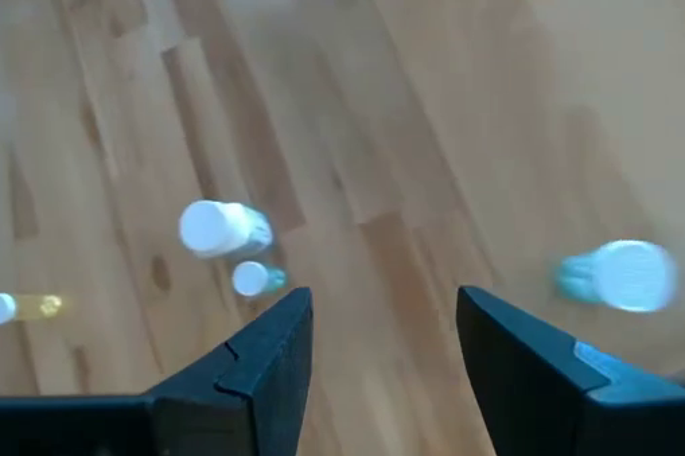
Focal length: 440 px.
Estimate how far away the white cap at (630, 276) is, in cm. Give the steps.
True size ≈ 2.9 cm
Edges: (594, 276), (676, 276)
Size in pixels = 676 − 594 = 82 px
Depth = focal length × true size / size in pixels = 440 × 2.9 / 82 = 15.6 cm
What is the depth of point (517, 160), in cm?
23.3
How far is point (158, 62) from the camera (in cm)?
44.9
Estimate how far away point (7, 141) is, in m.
0.467
